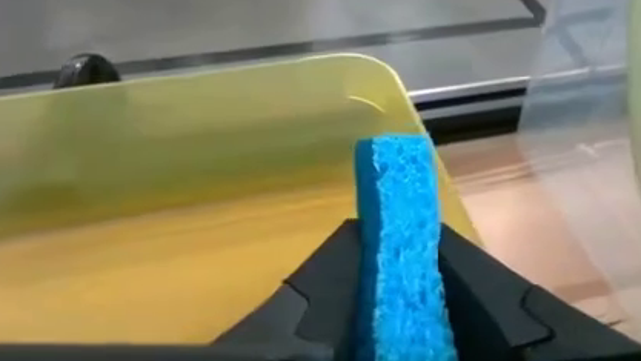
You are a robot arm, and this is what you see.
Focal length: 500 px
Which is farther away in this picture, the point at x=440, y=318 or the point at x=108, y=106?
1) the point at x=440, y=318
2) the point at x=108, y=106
2
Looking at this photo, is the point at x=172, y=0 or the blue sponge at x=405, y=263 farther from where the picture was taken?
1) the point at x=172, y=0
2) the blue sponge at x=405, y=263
1
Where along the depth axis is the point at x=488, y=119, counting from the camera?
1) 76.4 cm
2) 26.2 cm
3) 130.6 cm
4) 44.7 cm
2
